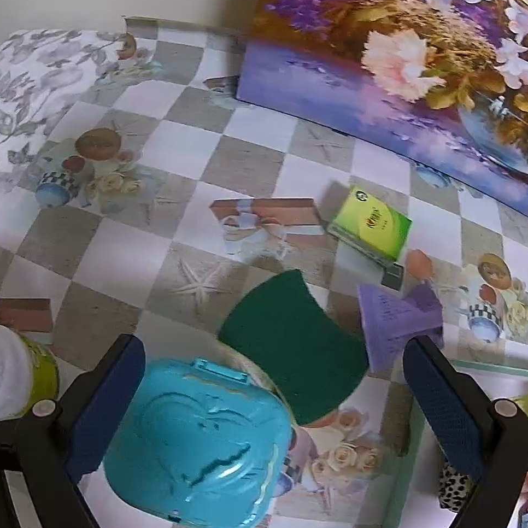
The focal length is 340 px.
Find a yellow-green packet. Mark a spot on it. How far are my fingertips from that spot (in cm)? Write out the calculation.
Where the fingertips would meet: pixel (271, 332), depth ≈ 13.1 cm
Yellow-green packet: pixel (371, 226), depth ≈ 27.0 cm
Forward = object depth − fingertip depth = 27.0 − 13.1 = 13.9 cm
Right of the fingertips ≈ 8.3 cm
Down from the fingertips ≈ -5.1 cm
Total distance = √(forward² + right² + down²) = √(13.9² + 8.3² + (-5.1)²) = 17.0 cm
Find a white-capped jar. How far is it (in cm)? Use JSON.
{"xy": [7, 359], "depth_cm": 13.1}
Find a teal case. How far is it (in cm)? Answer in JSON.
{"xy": [195, 453], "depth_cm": 12.7}
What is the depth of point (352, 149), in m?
0.338
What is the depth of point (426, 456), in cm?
21.2
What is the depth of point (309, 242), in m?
0.282
